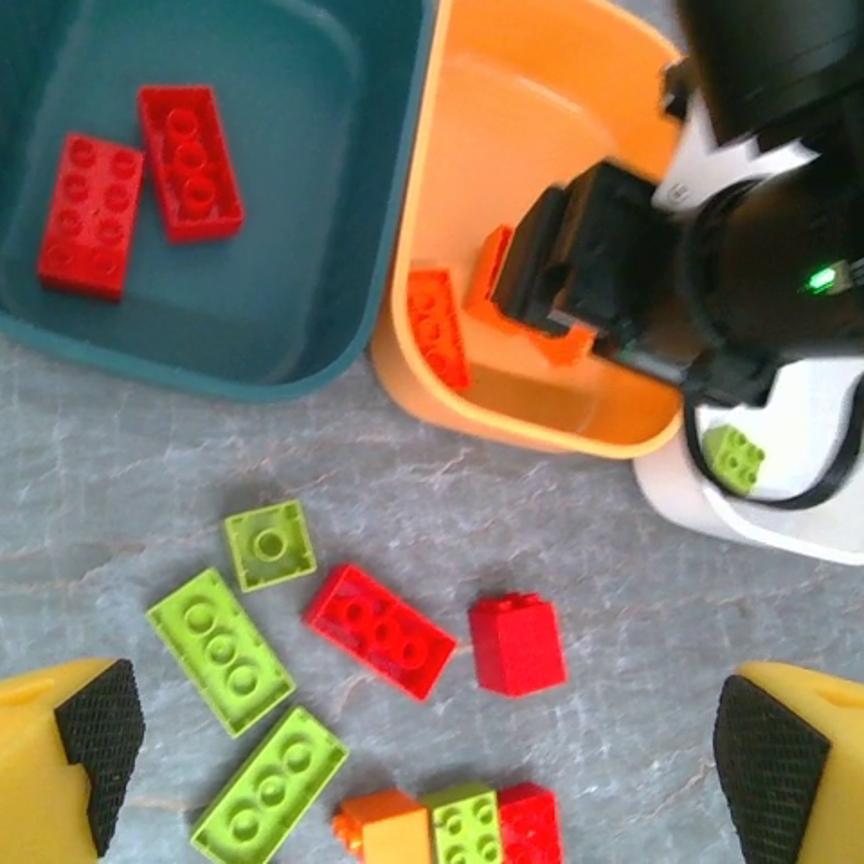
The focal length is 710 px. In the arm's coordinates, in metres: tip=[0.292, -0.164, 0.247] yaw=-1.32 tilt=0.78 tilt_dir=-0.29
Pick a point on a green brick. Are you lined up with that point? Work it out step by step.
Green brick: pixel (209, 634)
Spot straight below the gripper: (188, 618)
Error right in the image ≈ 0.008 m
Error up in the image ≈ -0.007 m
Image right, in the arm's axes = (cos(yaw), sin(yaw)) = (cos(-1.32), sin(-1.32)) = (0.248, -0.969)
Image up, in the arm's axes = (-sin(yaw), cos(yaw)) = (0.969, 0.248)
Move = error right × image right + error up × image up = 0.008 × (0.248, -0.969) + (-0.007) × (0.969, 0.248) = (-0.005, -0.009) m
New position = tip + move = (0.292, -0.164) + (-0.005, -0.009) = (0.287, -0.173) m
Distance to move = √((-0.005)² + (-0.009)²) = 0.010 m
Lined up (within 0.02 m)? 0.010 < 0.02, so yes
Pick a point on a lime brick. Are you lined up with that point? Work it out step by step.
Lime brick: pixel (270, 544)
Spot straight below the gripper: (188, 618)
Error right in the image ≈ 0.031 m
Error up in the image ≈ 0.030 m
Image right, in the arm's axes = (cos(yaw), sin(yaw)) = (cos(-1.32), sin(-1.32)) = (0.248, -0.969)
Image up, in the arm's axes = (-sin(yaw), cos(yaw)) = (0.969, 0.248)
Move = error right × image right + error up × image up = 0.031 × (0.248, -0.969) + 0.030 × (0.969, 0.248) = (0.037, -0.023) m
New position = tip + move = (0.292, -0.164) + (0.037, -0.023) = (0.329, -0.187) m
Distance to move = √(0.037² + (-0.023)²) = 0.044 m
Lined up (within 0.02 m)? 0.044 ≥ 0.02, so no
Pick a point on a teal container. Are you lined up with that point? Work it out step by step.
Teal container: pixel (258, 315)
Spot straight below the gripper: (188, 618)
Error right in the image ≈ 0.026 m
Error up in the image ≈ 0.137 m
Image right, in the arm's axes = (cos(yaw), sin(yaw)) = (cos(-1.32), sin(-1.32)) = (0.248, -0.969)
Image up, in the arm's axes = (-sin(yaw), cos(yaw)) = (0.969, 0.248)
Move = error right × image right + error up × image up = 0.026 × (0.248, -0.969) + 0.137 × (0.969, 0.248) = (0.139, 0.009) m
New position = tip + move = (0.292, -0.164) + (0.139, 0.009) = (0.431, -0.155) m
Distance to move = √(0.139² + 0.009²) = 0.139 m
Lined up (within 0.02 m)? 0.139 ≥ 0.02, so no
